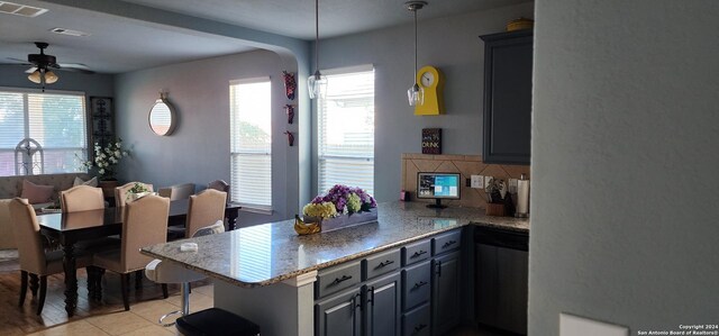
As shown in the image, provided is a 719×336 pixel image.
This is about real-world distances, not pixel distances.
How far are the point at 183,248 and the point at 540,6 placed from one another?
2.45 metres

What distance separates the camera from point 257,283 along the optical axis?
212 centimetres

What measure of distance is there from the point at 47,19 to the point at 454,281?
4.36m

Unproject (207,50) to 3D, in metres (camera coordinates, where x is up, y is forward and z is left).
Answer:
(1.48, 6.10, 1.91)

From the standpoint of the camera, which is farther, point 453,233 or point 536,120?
point 453,233

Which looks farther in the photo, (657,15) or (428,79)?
(428,79)

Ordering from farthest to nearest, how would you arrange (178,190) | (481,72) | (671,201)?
(178,190)
(481,72)
(671,201)

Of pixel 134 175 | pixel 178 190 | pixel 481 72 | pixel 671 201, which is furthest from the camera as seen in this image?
pixel 134 175

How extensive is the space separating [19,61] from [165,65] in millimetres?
1835

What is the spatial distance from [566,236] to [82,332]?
4.09m

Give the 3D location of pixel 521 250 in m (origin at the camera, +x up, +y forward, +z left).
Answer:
(-0.57, 3.35, -1.12)

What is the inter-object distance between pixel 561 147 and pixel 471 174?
3.57 meters

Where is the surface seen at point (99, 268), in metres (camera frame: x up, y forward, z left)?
(-0.93, 4.52, 2.43)

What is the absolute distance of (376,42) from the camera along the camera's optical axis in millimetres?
4828

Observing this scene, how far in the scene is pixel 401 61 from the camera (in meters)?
4.64

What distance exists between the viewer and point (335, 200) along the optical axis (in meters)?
3.29

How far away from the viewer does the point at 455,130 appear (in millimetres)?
4332

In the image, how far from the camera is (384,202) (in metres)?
4.62

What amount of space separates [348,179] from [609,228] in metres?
4.58

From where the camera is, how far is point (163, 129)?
741cm

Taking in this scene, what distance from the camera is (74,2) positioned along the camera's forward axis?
352cm

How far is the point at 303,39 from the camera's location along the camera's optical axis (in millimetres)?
5324

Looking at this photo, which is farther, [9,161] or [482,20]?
[9,161]
